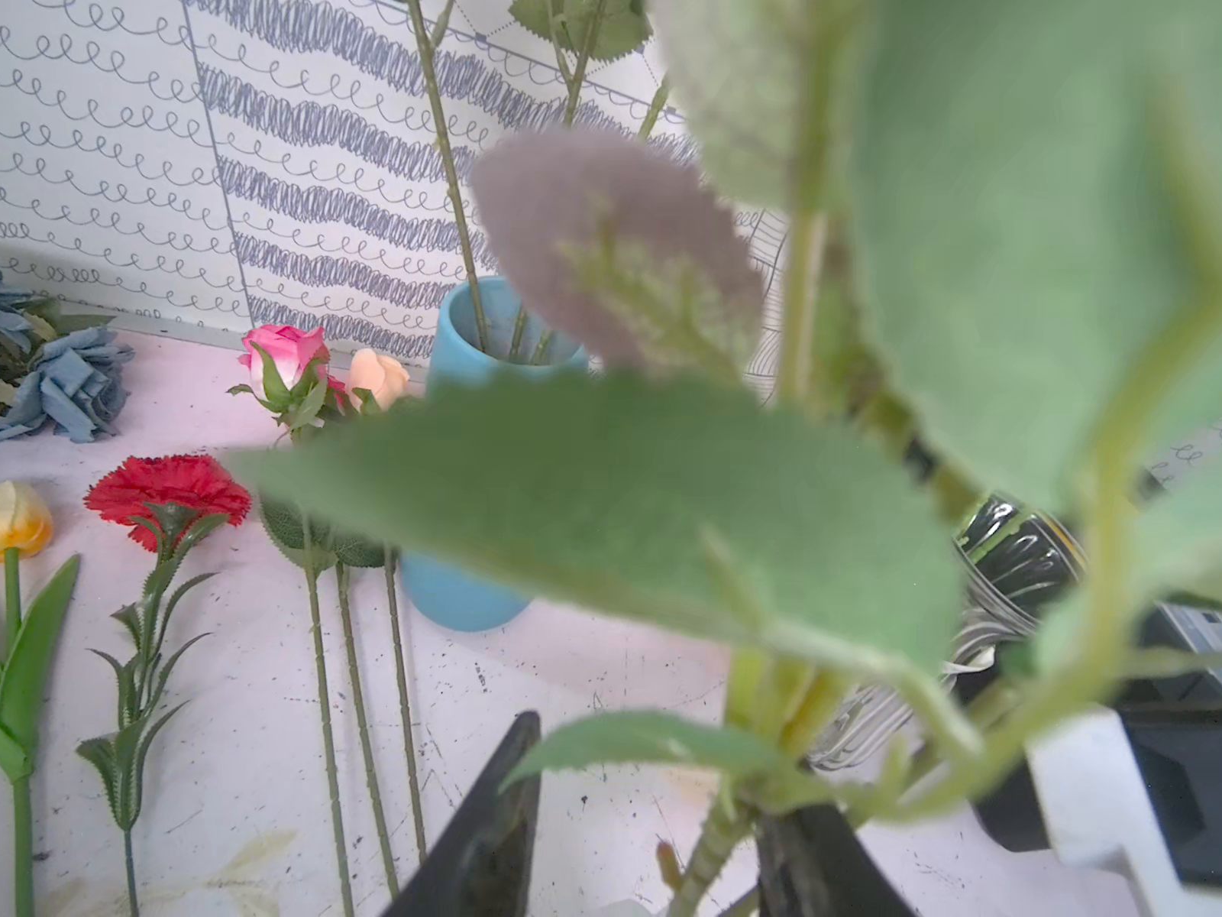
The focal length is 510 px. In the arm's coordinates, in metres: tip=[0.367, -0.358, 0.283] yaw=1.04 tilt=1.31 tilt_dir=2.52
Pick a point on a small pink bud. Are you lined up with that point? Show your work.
Small pink bud: pixel (285, 358)
Where the gripper would land if lowered vertically: below the image
Error right in the image ≈ -0.199 m
Error up in the image ≈ 0.258 m
Image right, in the arm's axes = (cos(yaw), sin(yaw)) = (cos(1.04), sin(1.04)) = (0.506, 0.862)
Image up, in the arm's axes = (-sin(yaw), cos(yaw)) = (-0.862, 0.506)
Move = error right · image right + error up · image up = -0.199 · (0.506, 0.862) + 0.258 · (-0.862, 0.506) = (-0.323, -0.041) m
Goal = tip + move = (0.367, -0.358) + (-0.323, -0.041) = (0.044, -0.399) m
Distance to move = √((-0.323)² + (-0.041)²) = 0.326 m
Lined up (within 0.02 m)? 0.326 ≥ 0.02, so no
